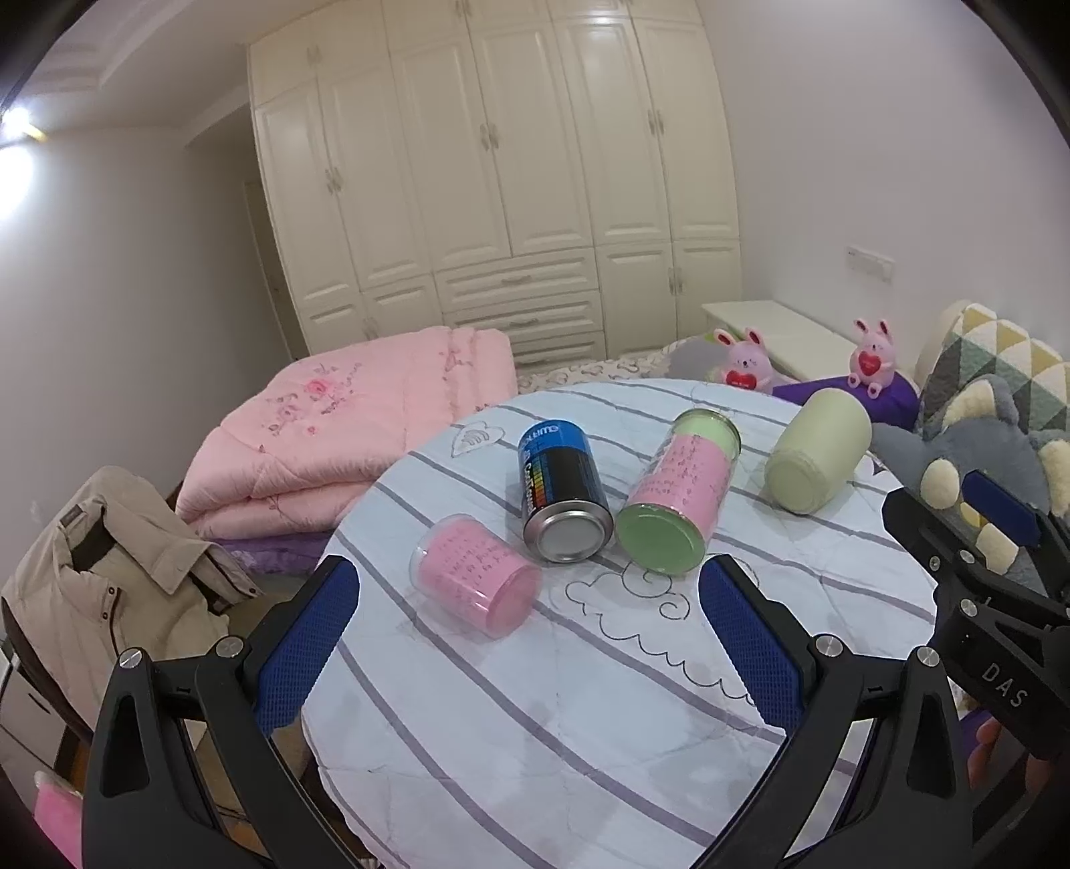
Looking at the blue-and-black can, how wide is it?
Answer:
2.2 inches
Kindly provide the distance between the pink quilt seen at (291, 460) and the blue-and-black can seen at (566, 511).
Answer:
30.6 inches
Distance of the pink cup seen at (462, 565) from the lens?
Answer:
9.6 inches
